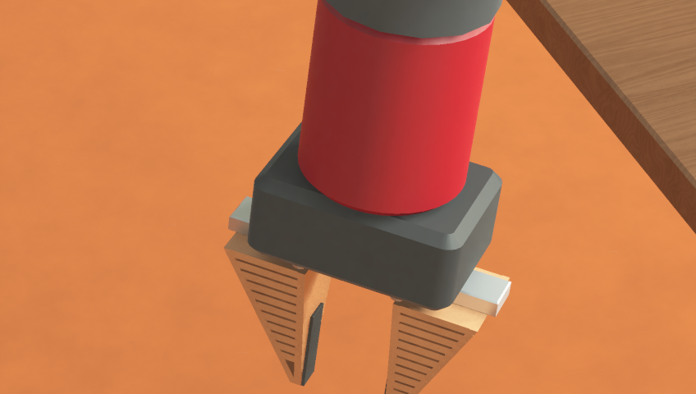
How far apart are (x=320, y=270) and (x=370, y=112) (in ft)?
0.213

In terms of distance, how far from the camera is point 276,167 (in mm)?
759

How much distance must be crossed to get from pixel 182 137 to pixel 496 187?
5.179ft

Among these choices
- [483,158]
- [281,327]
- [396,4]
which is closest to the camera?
[396,4]

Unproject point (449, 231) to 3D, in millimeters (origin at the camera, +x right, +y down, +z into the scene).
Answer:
(31, 11, 741)

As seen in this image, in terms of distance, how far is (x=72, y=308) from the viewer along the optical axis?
214.2 centimetres

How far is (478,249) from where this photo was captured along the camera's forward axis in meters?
0.768

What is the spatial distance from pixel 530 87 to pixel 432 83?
170.6 centimetres

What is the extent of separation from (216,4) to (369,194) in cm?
178.7

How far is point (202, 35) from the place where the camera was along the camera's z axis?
2.463 meters

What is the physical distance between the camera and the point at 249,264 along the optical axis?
782 millimetres

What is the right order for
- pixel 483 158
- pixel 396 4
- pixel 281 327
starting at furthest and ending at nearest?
pixel 483 158 > pixel 281 327 > pixel 396 4

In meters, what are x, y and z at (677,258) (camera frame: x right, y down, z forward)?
(0.306, 0.057, 2.218)

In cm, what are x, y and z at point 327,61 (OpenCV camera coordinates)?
(-0.6, -4.1, 72.3)

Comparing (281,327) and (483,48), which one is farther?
(281,327)

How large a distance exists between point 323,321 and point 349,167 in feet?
4.625

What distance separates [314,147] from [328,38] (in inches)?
1.54

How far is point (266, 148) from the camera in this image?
2.325 meters

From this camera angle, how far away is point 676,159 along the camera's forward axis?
1.154 meters

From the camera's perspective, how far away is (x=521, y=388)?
6.823 feet

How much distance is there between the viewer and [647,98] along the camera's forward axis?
1.190m

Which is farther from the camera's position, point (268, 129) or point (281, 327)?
point (268, 129)
